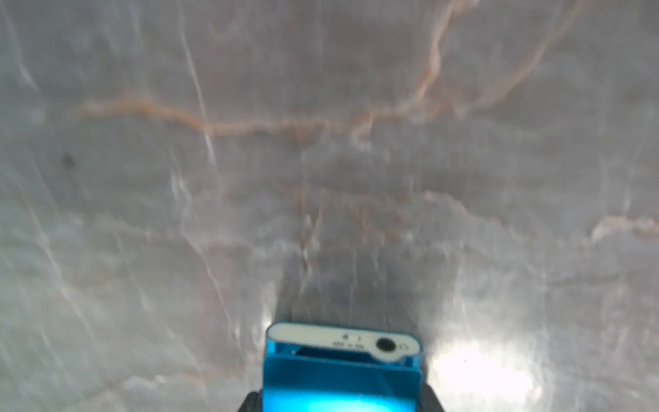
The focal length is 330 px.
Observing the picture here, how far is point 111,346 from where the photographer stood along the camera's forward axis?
0.320ft

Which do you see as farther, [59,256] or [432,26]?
[59,256]

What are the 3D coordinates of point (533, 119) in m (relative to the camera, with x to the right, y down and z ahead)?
(0.043, -0.017, 0.070)

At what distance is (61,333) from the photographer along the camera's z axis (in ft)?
0.321

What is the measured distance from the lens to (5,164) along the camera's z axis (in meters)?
0.084

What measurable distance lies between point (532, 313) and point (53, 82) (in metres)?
0.125

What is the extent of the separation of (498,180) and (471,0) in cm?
3.4

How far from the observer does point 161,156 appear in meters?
0.079

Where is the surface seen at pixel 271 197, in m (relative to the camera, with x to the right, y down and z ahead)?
(-0.014, -0.002, 0.080)

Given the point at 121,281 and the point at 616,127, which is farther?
the point at 121,281

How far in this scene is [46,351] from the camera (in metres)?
0.101

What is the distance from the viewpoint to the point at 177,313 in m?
0.092

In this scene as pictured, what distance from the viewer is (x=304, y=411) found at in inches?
3.18

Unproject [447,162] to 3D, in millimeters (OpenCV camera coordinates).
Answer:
(26, -9, 74)

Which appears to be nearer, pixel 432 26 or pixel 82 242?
pixel 432 26

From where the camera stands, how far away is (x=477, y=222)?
0.077m

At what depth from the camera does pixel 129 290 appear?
91 millimetres

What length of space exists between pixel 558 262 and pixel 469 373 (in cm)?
3.6

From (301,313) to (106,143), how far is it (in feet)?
0.201

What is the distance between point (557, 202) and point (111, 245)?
110mm
